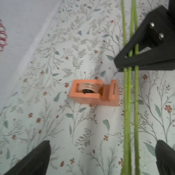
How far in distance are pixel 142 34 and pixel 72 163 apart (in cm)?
28.7

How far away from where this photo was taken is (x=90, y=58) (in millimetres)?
375

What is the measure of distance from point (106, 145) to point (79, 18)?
48.0cm

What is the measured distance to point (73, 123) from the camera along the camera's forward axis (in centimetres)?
30.8

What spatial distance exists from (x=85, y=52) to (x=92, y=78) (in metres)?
0.109

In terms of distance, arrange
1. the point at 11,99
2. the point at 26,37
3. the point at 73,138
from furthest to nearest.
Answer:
the point at 26,37 → the point at 11,99 → the point at 73,138

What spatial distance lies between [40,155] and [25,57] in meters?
0.514

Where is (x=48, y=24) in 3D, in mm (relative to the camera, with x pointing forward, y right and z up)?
(581, -189, 294)

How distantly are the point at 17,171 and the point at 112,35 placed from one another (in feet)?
1.272

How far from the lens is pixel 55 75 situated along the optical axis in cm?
41.2

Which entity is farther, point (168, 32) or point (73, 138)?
point (73, 138)

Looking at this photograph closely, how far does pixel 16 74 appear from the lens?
1.630ft

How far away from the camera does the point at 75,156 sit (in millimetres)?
275

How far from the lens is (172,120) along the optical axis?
0.207 meters

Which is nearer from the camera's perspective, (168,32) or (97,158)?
(168,32)

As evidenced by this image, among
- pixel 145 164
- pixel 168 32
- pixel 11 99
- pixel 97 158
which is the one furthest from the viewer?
pixel 11 99

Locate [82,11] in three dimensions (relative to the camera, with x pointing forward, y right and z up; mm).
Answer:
(505, -21, 323)

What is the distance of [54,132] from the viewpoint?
1.065 ft

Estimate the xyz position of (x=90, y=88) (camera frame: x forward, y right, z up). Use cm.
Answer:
(24.3, 0.8, -0.3)

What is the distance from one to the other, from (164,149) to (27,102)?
16.72 inches

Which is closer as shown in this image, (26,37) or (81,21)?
(81,21)

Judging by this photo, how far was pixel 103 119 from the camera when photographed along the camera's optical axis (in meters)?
0.276

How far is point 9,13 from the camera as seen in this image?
0.458 metres
